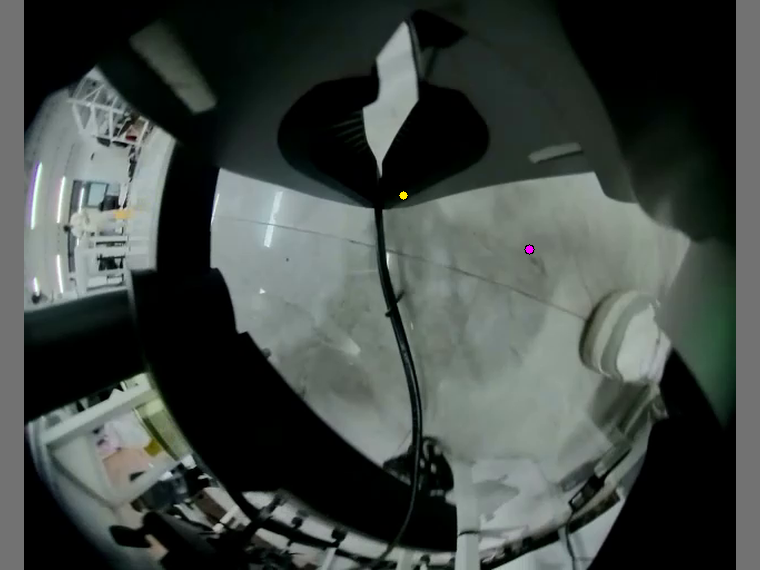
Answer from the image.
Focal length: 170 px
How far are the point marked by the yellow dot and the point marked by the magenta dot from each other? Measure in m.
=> 0.135 meters.
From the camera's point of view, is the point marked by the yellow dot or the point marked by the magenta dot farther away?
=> The point marked by the magenta dot.
